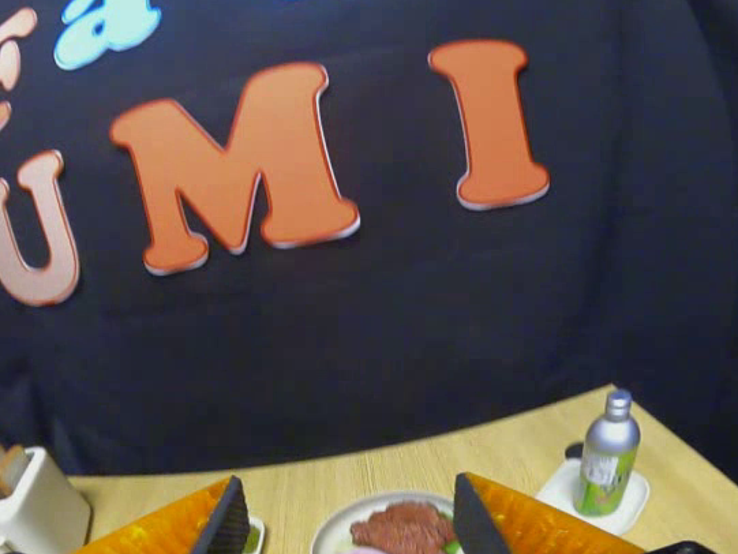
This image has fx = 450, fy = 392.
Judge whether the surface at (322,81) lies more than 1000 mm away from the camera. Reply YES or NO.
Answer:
NO
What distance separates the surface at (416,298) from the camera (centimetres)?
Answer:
I'd say 71.6 cm.
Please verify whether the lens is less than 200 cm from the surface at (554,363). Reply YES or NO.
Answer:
YES
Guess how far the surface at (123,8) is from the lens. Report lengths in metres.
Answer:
0.558 m from the camera.
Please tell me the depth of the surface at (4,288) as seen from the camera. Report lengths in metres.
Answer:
0.730 m or so.
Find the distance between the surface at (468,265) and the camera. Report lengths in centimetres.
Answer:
About 69.9 cm from the camera.
